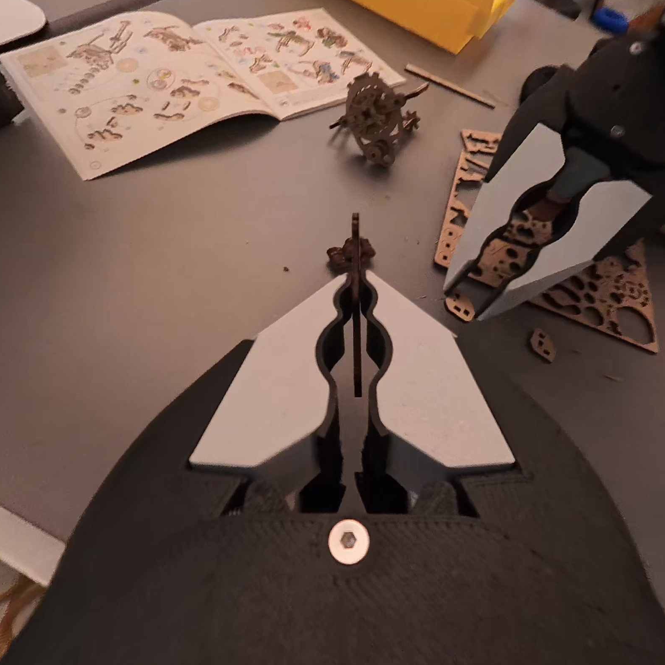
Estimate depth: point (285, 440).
7.2 cm
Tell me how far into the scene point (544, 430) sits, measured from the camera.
6.9 cm
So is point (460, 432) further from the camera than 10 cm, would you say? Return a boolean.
false
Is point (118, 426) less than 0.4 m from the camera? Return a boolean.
true
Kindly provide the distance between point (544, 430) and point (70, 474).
18.8 cm
